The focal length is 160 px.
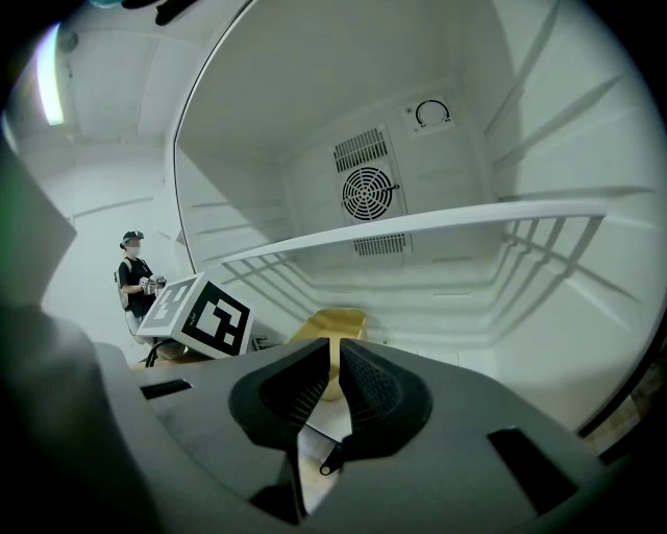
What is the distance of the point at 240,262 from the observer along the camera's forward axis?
0.24 m

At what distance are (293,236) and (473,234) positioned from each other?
32.9 centimetres

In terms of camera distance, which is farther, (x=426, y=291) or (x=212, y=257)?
(x=426, y=291)

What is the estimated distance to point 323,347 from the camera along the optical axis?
0.308 ft

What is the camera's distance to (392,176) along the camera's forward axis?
0.699 feet

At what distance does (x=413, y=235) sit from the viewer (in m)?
0.23

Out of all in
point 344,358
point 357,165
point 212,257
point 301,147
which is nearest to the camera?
point 344,358

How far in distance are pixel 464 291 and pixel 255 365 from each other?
0.28 meters

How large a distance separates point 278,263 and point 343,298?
15.6 cm

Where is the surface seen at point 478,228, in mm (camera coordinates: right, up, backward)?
(200, 45, -173)

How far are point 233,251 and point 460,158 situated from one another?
1.204 feet

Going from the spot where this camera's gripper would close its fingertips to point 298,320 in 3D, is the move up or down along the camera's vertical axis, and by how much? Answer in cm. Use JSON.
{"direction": "down", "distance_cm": 8.1}

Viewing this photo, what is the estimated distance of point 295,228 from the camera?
33.6 centimetres

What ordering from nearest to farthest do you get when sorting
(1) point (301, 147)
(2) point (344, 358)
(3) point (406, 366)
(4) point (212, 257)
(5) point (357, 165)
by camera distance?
(3) point (406, 366)
(2) point (344, 358)
(4) point (212, 257)
(5) point (357, 165)
(1) point (301, 147)

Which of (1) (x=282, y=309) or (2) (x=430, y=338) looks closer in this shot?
(2) (x=430, y=338)

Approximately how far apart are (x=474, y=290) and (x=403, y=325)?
0.469ft

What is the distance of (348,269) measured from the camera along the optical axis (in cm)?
30.8

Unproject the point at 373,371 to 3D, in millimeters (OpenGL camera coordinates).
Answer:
(19, -56, -68)

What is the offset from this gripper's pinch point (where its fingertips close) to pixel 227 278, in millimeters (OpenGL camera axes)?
(-165, 24, -117)

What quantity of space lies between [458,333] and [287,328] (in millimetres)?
329

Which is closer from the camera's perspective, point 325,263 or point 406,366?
point 406,366

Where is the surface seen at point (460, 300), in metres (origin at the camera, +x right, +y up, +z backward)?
(0.202, -0.065, -0.212)

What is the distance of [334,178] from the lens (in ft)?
0.86

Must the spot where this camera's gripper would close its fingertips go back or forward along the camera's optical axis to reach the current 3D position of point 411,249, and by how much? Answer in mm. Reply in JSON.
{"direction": "forward", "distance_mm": 130}

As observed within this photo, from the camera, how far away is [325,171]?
26.6cm

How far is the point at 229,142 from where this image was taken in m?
0.20

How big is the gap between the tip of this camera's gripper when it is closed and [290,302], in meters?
0.24
